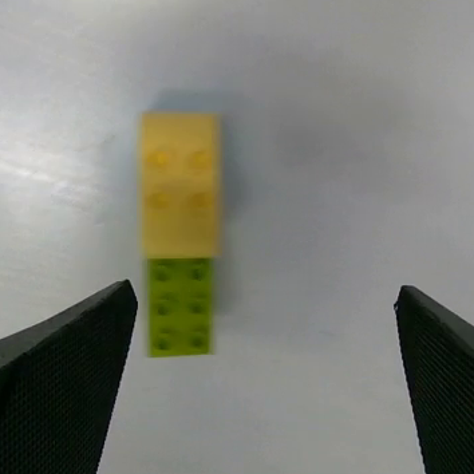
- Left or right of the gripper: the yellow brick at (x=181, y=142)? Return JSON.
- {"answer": "left"}
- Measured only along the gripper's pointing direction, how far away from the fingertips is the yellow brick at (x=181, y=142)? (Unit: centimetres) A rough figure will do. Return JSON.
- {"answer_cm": 8}
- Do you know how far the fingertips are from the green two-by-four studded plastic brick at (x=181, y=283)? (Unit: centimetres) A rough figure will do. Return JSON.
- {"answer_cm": 11}
